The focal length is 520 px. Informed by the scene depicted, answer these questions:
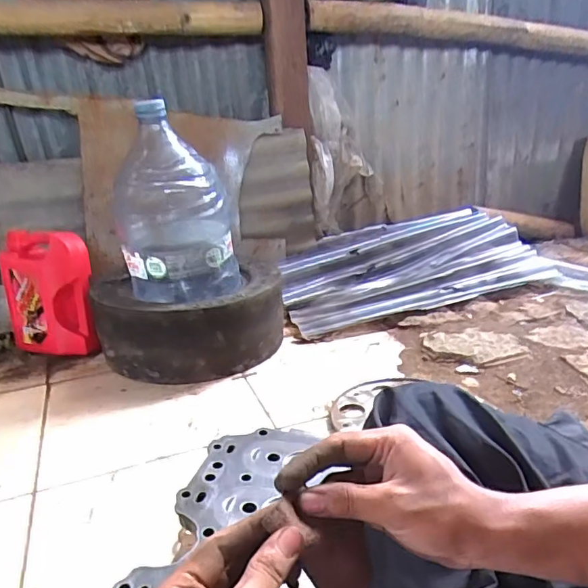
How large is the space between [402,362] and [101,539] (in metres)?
0.733

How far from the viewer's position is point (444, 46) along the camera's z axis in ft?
5.758

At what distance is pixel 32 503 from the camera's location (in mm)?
783

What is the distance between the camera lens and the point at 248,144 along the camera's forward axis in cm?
151.3

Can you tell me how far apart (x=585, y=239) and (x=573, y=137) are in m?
0.416

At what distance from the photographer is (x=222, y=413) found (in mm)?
992

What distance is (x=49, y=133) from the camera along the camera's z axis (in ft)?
4.566

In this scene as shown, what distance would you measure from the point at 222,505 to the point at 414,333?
0.876m

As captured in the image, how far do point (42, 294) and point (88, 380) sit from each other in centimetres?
22.7

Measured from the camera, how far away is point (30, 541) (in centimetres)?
70.7

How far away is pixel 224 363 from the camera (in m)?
1.127

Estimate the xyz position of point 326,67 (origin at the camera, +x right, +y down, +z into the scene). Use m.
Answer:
(0.099, -0.637, 1.620)

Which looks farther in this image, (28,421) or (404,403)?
(28,421)

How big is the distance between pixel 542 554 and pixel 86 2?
1384mm

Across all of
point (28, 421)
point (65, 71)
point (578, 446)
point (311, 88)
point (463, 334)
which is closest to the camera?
point (578, 446)

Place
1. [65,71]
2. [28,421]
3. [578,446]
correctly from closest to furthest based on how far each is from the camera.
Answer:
1. [578,446]
2. [28,421]
3. [65,71]

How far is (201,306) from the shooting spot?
108.3 centimetres

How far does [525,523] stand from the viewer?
0.998ft

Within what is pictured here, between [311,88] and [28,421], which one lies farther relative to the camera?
[311,88]

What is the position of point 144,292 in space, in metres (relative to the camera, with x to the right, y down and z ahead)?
(-0.353, 0.007, 1.271)

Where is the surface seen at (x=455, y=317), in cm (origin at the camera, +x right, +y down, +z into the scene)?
(43.5, 6.9, 138.0)

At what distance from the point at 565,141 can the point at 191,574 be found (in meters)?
2.264

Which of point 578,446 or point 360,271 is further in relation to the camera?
point 360,271
